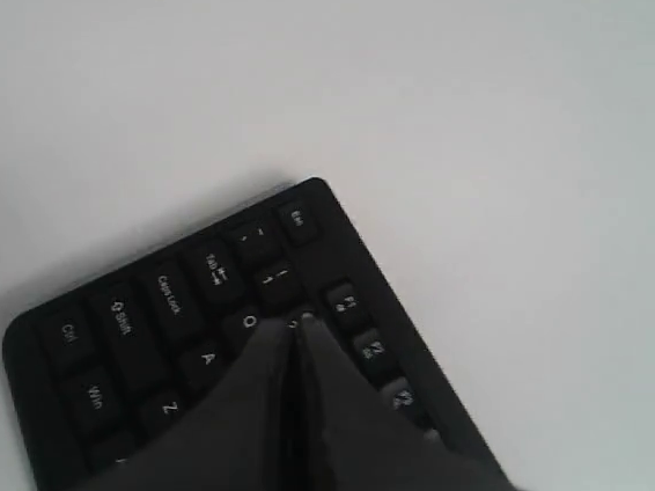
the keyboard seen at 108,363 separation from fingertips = 10.6 cm
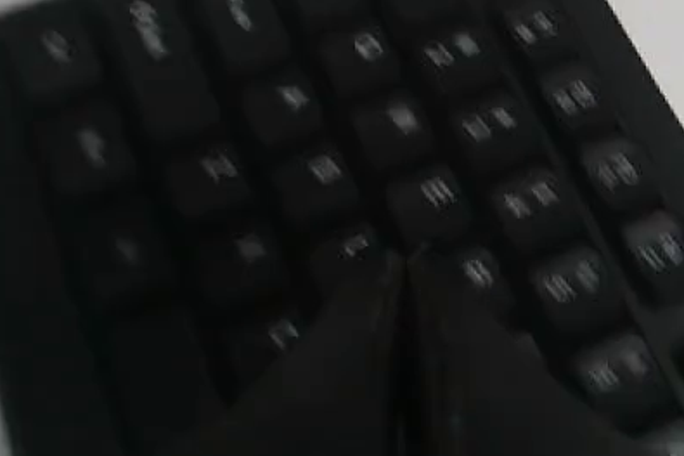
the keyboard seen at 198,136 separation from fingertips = 7.4 cm
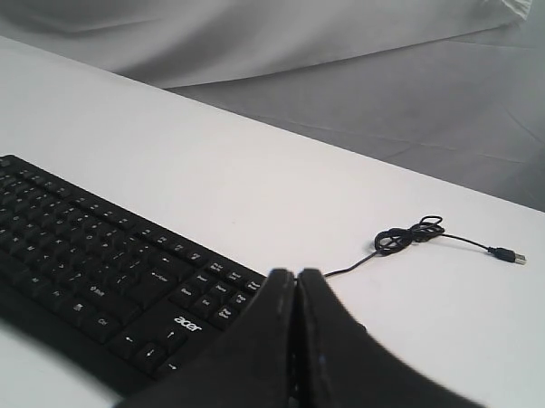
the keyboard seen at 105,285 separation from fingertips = 27.3 cm
